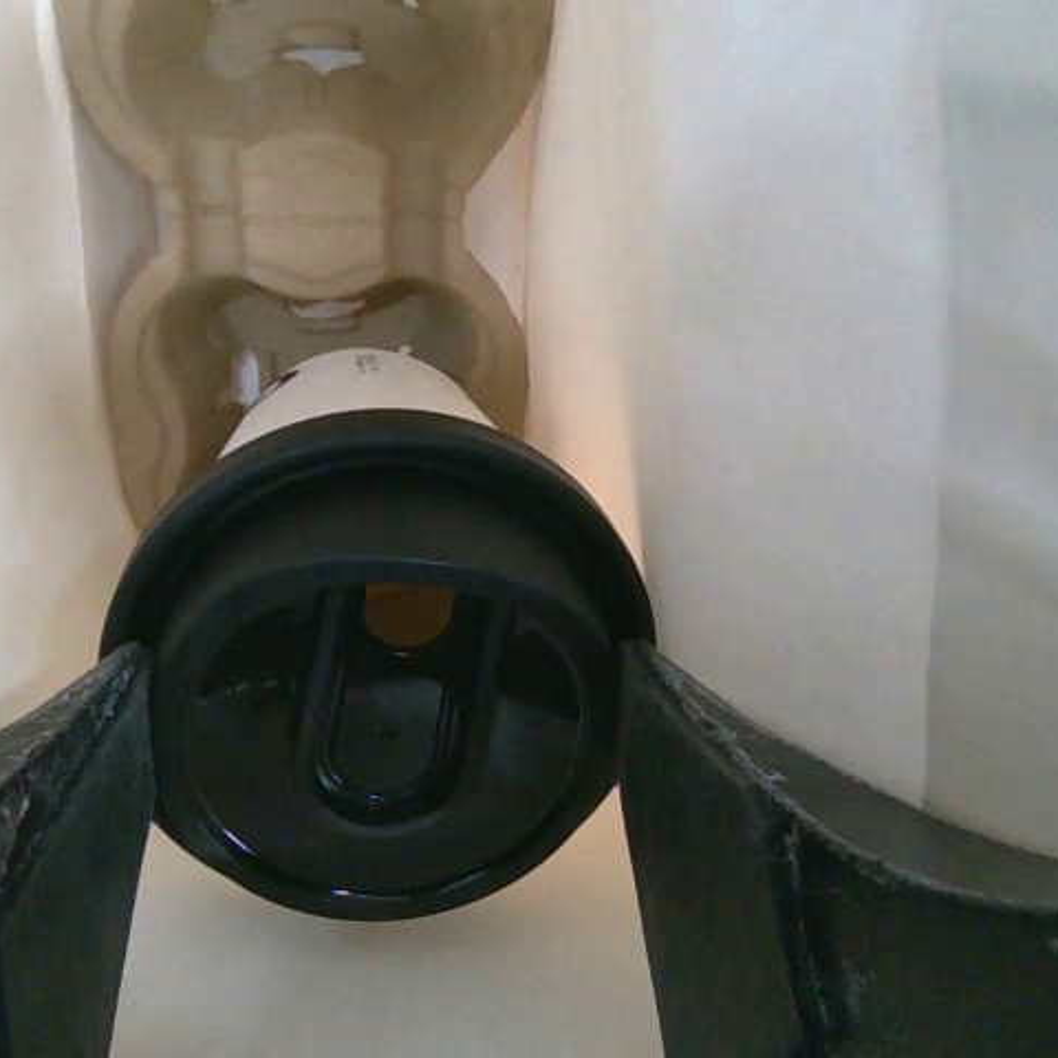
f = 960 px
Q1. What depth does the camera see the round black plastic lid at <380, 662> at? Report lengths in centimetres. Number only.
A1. 13.7

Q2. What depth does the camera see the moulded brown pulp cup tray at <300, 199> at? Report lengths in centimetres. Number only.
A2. 22.8

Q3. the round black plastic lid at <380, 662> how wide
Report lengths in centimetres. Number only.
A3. 7.5

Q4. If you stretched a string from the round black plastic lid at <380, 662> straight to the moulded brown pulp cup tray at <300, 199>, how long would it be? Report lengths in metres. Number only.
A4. 0.136

